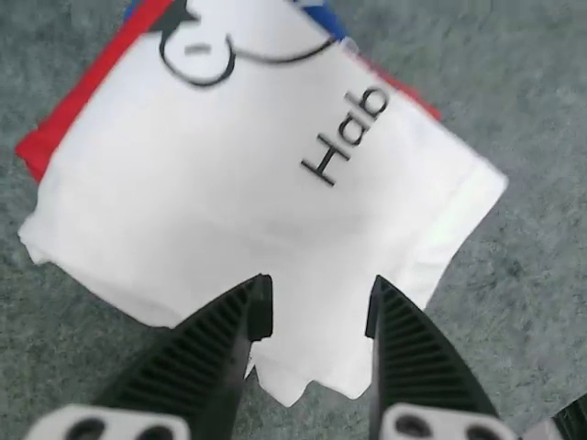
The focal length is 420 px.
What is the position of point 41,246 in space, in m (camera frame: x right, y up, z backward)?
(-0.089, -0.011, -0.149)

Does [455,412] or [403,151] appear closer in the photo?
[455,412]

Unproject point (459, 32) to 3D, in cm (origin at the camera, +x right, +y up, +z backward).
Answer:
(11.4, 12.4, -28.2)

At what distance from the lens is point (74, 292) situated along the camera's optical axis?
21.5 cm

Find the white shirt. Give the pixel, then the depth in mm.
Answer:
[230, 165], 172 mm

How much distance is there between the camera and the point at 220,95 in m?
0.171

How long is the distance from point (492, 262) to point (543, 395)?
0.093m

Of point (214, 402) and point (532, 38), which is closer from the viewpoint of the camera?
point (214, 402)

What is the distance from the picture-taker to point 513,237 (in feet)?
0.917

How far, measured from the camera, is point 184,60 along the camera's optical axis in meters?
0.168

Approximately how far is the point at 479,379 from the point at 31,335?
0.848 feet

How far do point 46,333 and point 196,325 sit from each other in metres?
0.149

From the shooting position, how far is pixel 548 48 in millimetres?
302

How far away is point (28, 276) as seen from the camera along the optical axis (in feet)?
0.694

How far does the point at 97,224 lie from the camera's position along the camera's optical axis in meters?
0.154

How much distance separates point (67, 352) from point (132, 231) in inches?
3.91

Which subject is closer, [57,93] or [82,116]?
[82,116]

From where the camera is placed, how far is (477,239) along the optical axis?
272 mm
